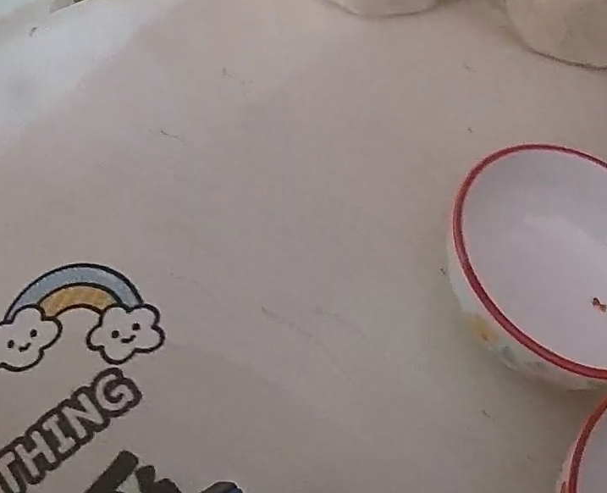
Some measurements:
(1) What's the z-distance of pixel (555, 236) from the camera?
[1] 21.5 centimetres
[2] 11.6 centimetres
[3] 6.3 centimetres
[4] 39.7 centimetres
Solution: [1] 21.5 centimetres
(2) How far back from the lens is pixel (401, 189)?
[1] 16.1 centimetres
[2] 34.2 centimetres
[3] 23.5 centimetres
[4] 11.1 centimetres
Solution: [3] 23.5 centimetres
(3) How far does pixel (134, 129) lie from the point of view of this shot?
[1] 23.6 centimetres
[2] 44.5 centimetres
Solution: [1] 23.6 centimetres
